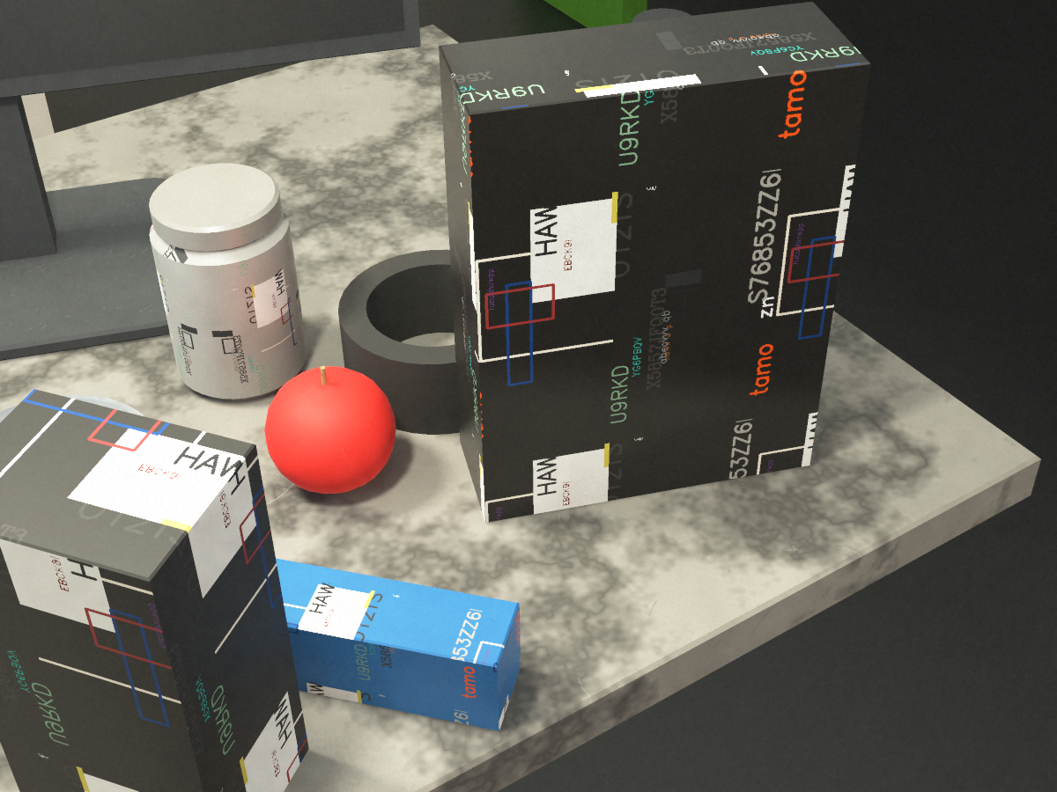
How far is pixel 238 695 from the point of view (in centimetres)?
53.9

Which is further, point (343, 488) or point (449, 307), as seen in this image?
point (449, 307)

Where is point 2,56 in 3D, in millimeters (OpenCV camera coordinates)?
(-291, -188, 801)

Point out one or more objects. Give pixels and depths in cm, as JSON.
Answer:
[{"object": "jar", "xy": [228, 280], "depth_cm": 74.3}]

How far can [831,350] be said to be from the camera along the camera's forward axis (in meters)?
0.829

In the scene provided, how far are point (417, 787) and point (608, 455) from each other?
19.3 centimetres

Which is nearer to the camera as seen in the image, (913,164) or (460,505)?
(460,505)

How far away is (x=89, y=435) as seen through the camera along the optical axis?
51.2 cm

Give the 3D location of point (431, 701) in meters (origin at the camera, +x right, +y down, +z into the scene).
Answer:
(-0.042, 0.132, 0.623)

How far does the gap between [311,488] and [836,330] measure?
32.4 cm

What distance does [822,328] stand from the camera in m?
0.695

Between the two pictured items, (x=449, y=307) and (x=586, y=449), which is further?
(x=449, y=307)

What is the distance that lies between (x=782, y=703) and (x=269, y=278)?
112.4 cm

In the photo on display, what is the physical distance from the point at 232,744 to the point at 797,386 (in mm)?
328

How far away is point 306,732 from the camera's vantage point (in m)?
0.611

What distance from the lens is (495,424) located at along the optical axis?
684mm

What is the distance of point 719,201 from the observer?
0.634m

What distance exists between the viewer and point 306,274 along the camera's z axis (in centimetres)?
89.4
